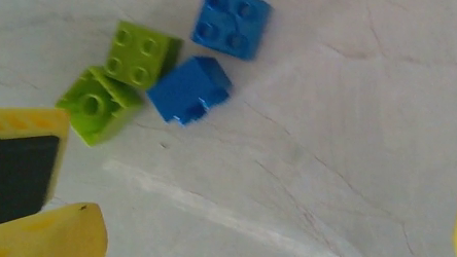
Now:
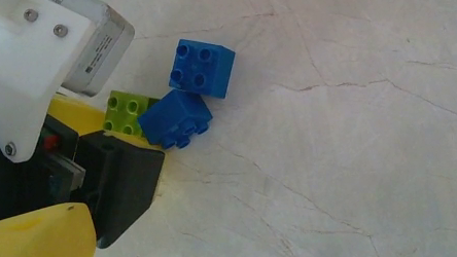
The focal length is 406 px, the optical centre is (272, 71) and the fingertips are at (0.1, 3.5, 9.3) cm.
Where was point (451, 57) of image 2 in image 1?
out of view
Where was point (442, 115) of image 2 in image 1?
out of view
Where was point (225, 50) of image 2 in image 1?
[266, 6]
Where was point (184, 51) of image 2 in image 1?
[215, 2]
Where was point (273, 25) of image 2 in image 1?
out of view
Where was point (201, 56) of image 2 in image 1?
[235, 10]
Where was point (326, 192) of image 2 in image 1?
[363, 173]
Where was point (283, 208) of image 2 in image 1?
[311, 181]
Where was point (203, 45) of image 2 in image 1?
out of view
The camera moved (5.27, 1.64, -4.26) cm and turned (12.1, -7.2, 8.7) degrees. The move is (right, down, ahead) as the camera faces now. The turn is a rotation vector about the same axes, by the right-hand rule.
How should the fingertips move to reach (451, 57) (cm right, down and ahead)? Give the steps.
Same point in image 1: out of view, so can't triangulate
Depth by eye: about 22.0 cm
Right of the camera = (x - centre x) * depth / focal length = (451 - 272) * 22.0 / 406 = 9.7 cm
Down from the camera = (y - centre y) * depth / focal length = (57 - 71) * 22.0 / 406 = -0.8 cm
From the fingertips = (right, down, depth) - fingertips = (9.7, -0.8, 22.0) - (0.1, 3.5, 9.3) = (9.6, -4.3, 12.7) cm
Is that point where the fingertips would close? no
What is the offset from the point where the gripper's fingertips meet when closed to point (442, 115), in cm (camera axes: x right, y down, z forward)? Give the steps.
Same point in image 1: out of view, so can't triangulate
Depth by eye: about 21.7 cm
Right of the camera = (x - centre x) * depth / focal length = (442 - 272) * 21.7 / 406 = 9.1 cm
Down from the camera = (y - centre y) * depth / focal length = (115 - 71) * 21.7 / 406 = 2.4 cm
From the fingertips = (right, down, depth) - fingertips = (9.1, 2.4, 21.7) - (0.1, 3.5, 9.3) = (9.0, -1.1, 12.4) cm
Is that point where the fingertips would close? no
